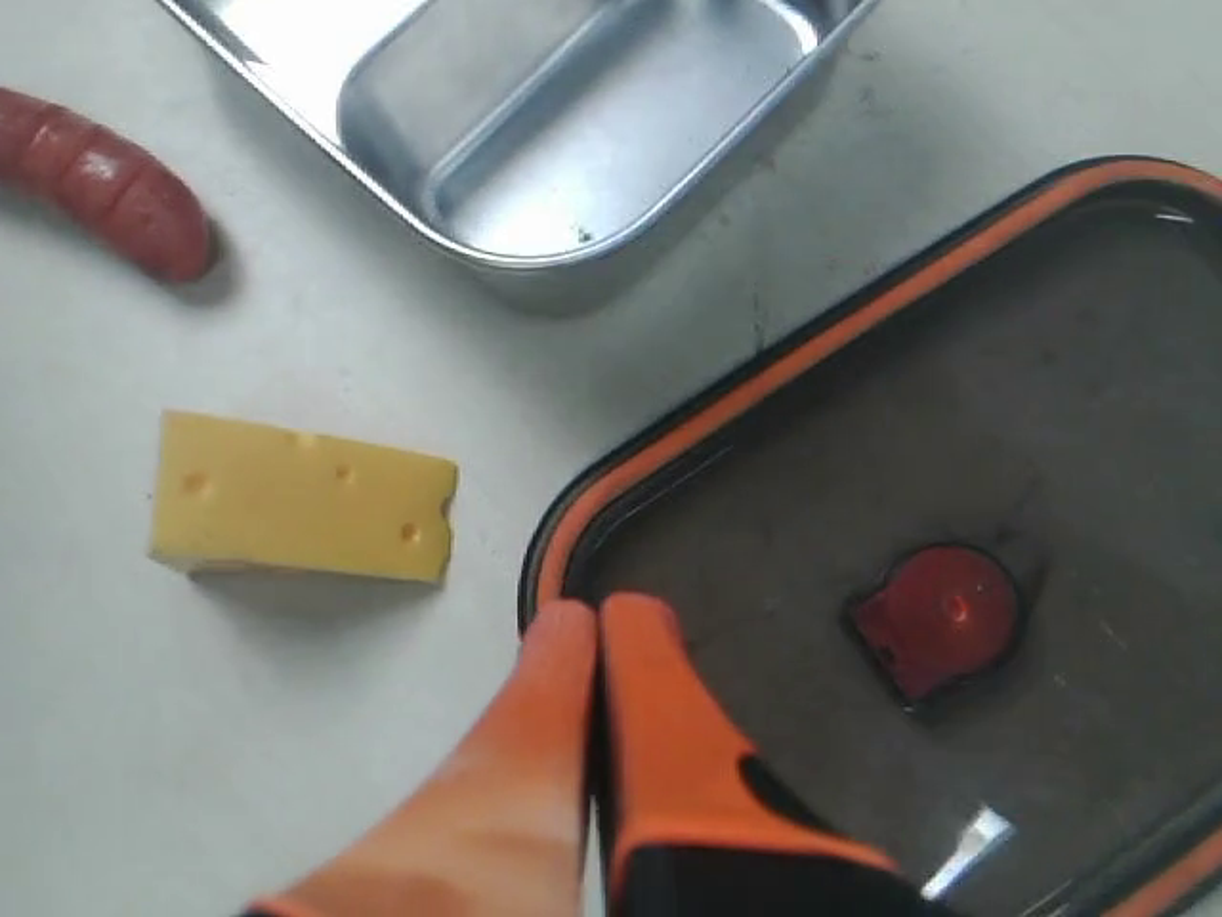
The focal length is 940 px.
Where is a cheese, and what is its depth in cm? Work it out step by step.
Position in the image: (308, 501)
Edge pixels: (155, 489), (451, 521)
Apparent span = √((451 - 155)² + (521 - 489)²) = 298 px
Real span ≈ 7.1 cm
Distance from the camera = focal length · real span / apparent span = 940 · 7.1 / 298 = 22.4 cm
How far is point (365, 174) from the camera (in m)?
0.206
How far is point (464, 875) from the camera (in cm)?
6.2
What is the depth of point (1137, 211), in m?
0.256
